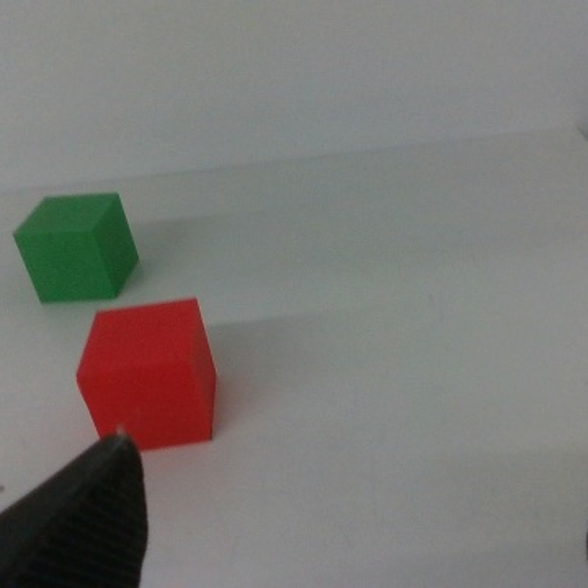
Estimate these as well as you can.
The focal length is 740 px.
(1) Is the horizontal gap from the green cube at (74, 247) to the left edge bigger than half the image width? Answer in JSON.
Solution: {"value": "no"}
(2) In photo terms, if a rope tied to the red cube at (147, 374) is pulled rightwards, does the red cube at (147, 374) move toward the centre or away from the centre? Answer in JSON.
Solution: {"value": "toward the centre"}
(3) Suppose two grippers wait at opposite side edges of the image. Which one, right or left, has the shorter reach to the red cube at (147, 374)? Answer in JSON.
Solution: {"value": "left"}
